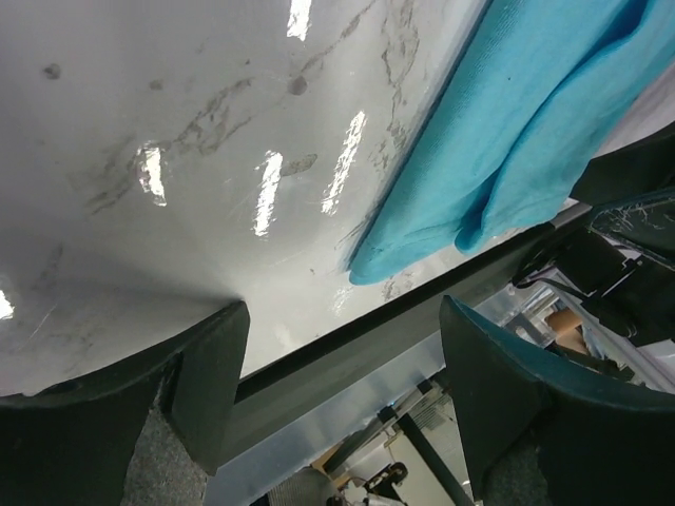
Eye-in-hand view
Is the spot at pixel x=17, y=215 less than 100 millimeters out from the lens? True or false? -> True
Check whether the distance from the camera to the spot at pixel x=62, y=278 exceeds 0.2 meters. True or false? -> False
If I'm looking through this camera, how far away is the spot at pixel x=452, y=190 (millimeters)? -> 170 millimeters
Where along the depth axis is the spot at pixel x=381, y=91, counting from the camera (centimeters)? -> 10.7 centimeters
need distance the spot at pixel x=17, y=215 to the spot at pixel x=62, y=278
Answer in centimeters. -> 2.1 centimeters
